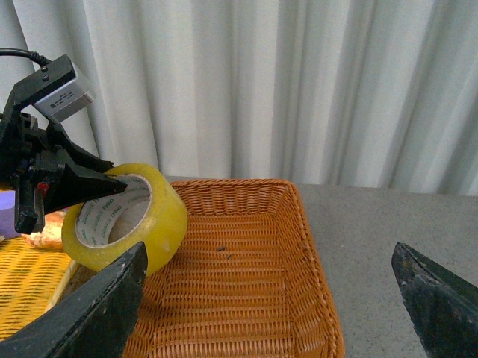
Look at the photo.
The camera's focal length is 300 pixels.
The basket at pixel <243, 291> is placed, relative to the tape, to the right in this shot.
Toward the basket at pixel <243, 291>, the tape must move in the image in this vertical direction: down.
